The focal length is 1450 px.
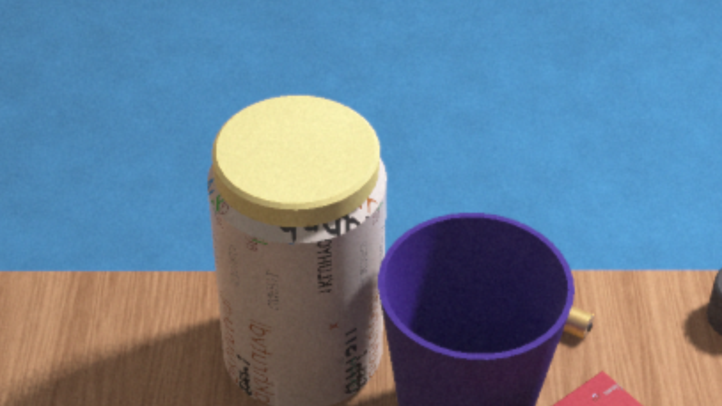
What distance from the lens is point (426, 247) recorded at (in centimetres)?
69.4

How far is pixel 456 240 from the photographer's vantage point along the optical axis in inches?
27.49

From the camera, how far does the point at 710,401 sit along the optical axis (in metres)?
0.745

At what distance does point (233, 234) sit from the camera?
2.165 feet

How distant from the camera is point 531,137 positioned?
1.852 meters

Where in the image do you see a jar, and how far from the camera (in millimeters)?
(298, 250), 652 millimeters

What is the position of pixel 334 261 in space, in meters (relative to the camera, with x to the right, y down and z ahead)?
(-0.012, 0.027, 0.662)

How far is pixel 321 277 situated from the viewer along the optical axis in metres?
0.667

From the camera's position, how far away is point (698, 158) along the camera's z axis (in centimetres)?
182.6

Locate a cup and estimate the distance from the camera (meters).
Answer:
[472, 311], 0.727 meters

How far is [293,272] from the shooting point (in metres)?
0.662
